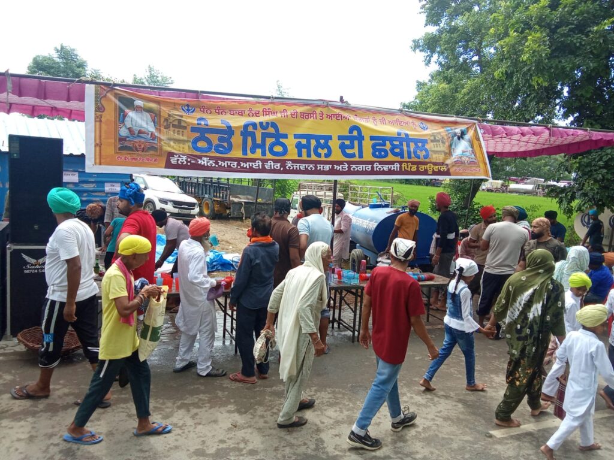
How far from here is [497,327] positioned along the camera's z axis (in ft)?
22.3

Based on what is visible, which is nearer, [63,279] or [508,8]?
[63,279]

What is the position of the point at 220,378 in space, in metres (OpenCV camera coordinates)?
(-0.93, 1.60, 4.84)

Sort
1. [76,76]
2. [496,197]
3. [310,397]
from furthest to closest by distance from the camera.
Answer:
[496,197] > [76,76] > [310,397]

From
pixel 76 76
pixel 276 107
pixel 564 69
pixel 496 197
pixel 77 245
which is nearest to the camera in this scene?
pixel 77 245

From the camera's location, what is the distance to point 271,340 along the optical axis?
410 centimetres

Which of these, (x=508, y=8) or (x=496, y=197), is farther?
(x=496, y=197)

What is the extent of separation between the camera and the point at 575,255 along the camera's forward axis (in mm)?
5273

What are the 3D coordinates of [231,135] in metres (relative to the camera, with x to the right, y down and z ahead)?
(-0.91, -1.14, 5.42)

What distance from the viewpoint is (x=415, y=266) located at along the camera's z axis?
369 inches

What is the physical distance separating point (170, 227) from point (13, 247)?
6.12ft

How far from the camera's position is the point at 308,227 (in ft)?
17.6

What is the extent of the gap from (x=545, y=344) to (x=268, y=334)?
2.52 meters

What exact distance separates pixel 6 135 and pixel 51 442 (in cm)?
1148

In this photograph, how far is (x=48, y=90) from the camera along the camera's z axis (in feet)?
16.1

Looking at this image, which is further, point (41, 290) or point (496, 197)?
point (496, 197)

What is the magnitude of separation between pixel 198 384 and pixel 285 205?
2229mm

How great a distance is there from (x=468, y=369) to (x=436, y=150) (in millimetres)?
3140

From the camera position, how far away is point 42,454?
3355 millimetres

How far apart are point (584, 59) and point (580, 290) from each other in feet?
28.6

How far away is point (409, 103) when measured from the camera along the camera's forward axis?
2183 cm

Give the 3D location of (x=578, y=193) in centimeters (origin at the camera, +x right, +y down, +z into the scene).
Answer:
(681, -93, 1129)

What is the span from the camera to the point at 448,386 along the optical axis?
16.4 feet
